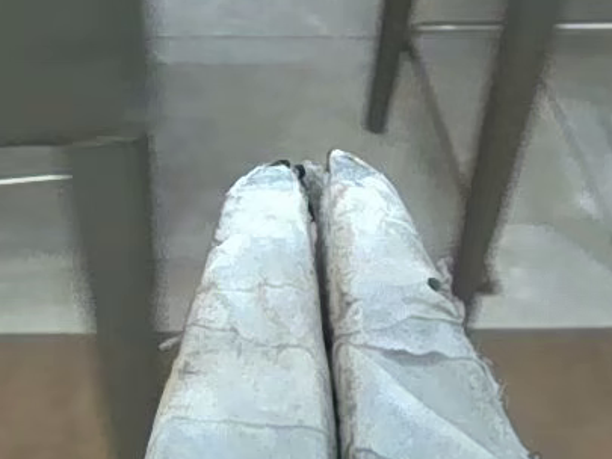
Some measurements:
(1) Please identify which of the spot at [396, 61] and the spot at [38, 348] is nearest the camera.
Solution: The spot at [38, 348] is closer to the camera.
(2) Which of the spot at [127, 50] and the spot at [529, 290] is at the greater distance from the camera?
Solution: Farther: the spot at [529, 290]
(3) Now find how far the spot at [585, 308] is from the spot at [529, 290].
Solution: Close to 2.4 in.
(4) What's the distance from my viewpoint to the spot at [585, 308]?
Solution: 43.8 in or so.
